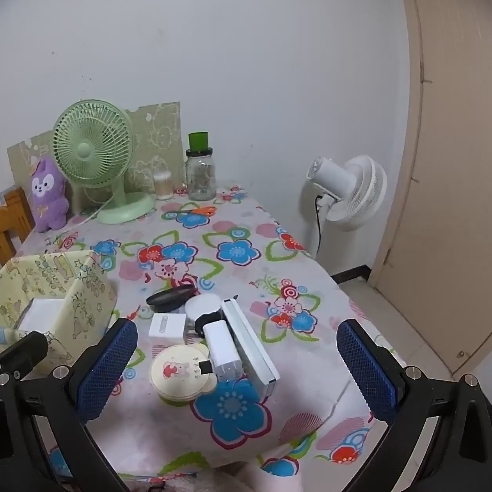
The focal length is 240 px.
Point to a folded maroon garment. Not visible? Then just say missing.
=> missing
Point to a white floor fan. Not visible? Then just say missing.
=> column 350, row 192
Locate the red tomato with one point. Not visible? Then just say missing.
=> missing
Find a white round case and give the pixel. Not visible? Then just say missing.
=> column 203, row 305
